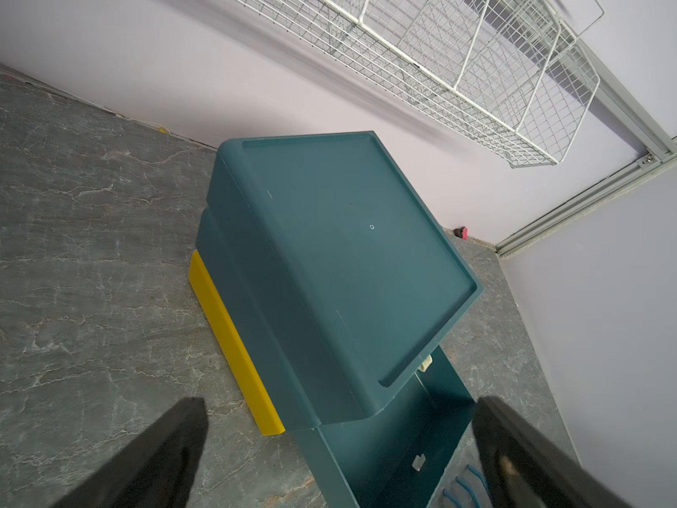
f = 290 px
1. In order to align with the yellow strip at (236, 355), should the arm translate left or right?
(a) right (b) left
(b) left
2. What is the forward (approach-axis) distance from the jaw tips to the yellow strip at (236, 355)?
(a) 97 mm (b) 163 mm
(b) 163 mm
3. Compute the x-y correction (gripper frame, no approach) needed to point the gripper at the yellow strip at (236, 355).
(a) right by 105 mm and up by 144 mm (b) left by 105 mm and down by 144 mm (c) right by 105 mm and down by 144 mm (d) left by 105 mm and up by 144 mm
(b) left by 105 mm and down by 144 mm
